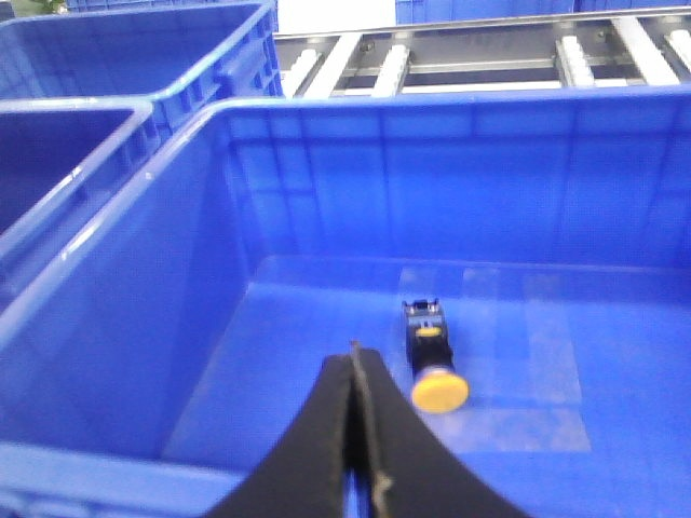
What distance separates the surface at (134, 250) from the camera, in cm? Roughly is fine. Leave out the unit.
33
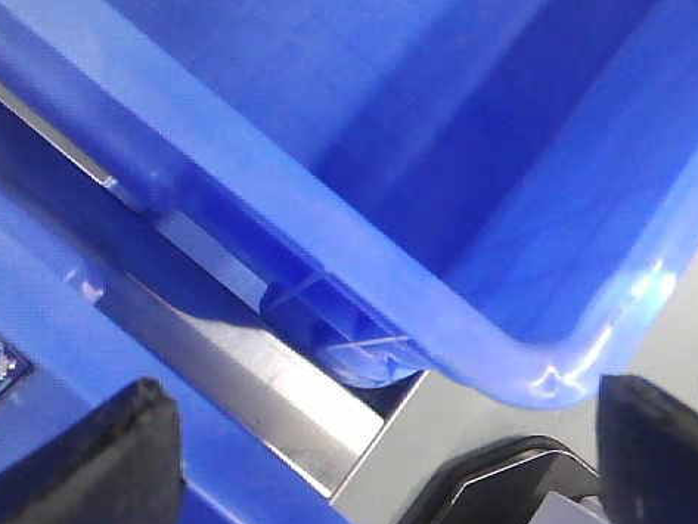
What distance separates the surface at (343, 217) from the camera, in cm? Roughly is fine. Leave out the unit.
16
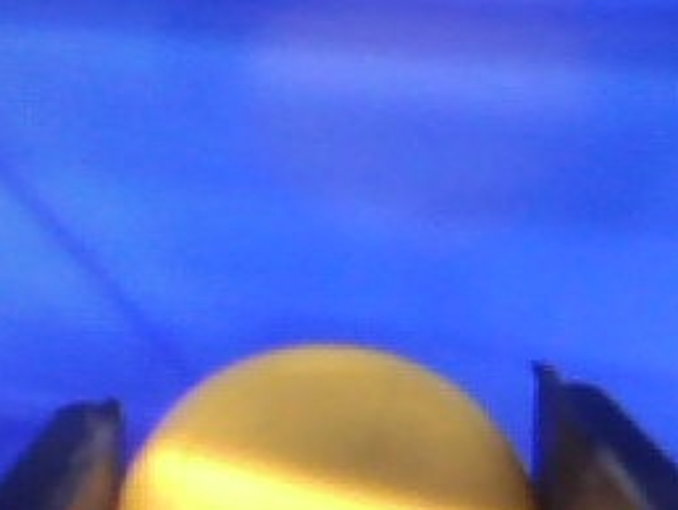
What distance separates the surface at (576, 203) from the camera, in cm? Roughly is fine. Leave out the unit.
11
